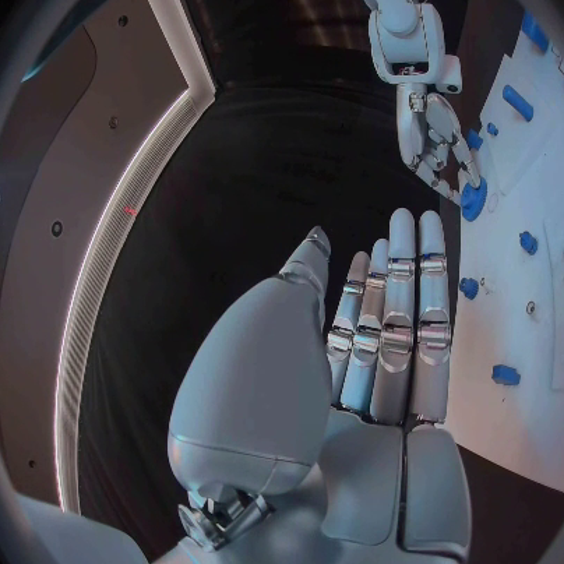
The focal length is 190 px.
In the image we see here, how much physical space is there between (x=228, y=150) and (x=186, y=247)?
500 mm

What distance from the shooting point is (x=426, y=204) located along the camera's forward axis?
0.58 meters

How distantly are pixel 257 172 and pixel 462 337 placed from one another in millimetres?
870

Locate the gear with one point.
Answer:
[473, 198]

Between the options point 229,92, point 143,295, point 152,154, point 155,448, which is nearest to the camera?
point 155,448

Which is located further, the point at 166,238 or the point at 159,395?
the point at 166,238

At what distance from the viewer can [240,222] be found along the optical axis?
74.3 centimetres

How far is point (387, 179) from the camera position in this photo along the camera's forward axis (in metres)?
0.65

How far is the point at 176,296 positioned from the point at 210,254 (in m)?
0.20

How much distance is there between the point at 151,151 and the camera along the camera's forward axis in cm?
99.4

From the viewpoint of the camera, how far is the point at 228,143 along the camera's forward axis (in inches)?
37.85

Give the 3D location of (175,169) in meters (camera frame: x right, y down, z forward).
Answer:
(-0.681, -0.568, 1.021)

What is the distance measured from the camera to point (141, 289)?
2.556 feet

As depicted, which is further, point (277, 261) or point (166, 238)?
point (166, 238)

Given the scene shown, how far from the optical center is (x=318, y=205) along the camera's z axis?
685 mm

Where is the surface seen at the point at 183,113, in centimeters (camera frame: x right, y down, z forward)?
(-74.9, -99.8, 110.4)

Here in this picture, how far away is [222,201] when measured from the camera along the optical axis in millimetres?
806

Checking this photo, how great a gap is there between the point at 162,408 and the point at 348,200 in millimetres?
955

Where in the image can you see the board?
(550, 423)
